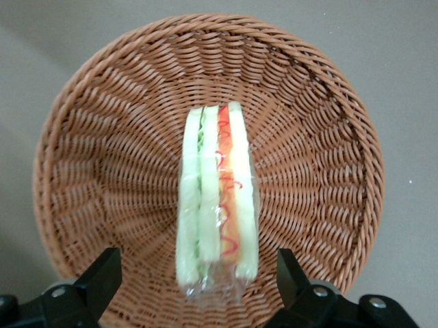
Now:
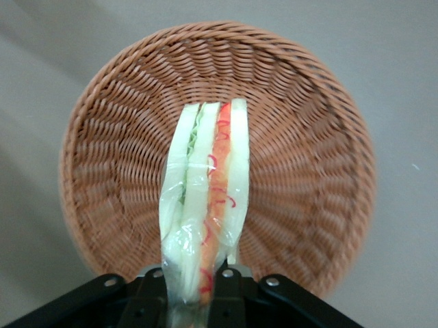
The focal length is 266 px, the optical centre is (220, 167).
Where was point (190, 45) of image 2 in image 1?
[201, 37]
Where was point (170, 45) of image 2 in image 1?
[179, 34]
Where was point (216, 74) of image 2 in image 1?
[222, 72]
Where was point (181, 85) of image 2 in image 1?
[182, 80]
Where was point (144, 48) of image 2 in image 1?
[149, 34]
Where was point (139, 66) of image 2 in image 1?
[141, 55]
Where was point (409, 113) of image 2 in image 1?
[407, 129]
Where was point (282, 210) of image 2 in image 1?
[283, 220]
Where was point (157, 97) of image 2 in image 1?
[155, 92]
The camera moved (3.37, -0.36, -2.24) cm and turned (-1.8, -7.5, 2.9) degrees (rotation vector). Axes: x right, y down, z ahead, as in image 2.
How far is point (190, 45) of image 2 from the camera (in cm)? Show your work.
In image 1: (201, 37)
Lens distortion: small
Corrected for the turn = (201, 37) rotated by (1.8, 7.5, -2.9) degrees = (229, 27)
Disparity in x = 229 − 190 = 39 px
Pixels from centre = 229 − 220 = 9 px
Depth = (focal length × move right − pixels from centre × move ahead) / disparity = (266 × 3.37 − 9 × (-2.24)) / 39 = (896.42 − (-20.16)) / 39 = 916.58 / 39 = 23.5 cm
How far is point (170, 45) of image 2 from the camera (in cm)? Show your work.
In image 1: (179, 34)
Lens distortion: small
Corrected for the turn = (179, 34) rotated by (1.8, 7.5, -2.9) degrees = (207, 27)
Disparity in x = 207 − 170 = 37 px
Pixels from centre = 207 − 220 = -13 px
Depth = (focal length × move right − pixels from centre × move ahead) / disparity = (266 × 3.37 − (-13) × (-2.24)) / 37 = (896.42 − 29.12) / 37 = 867.3 / 37 = 23.4 cm
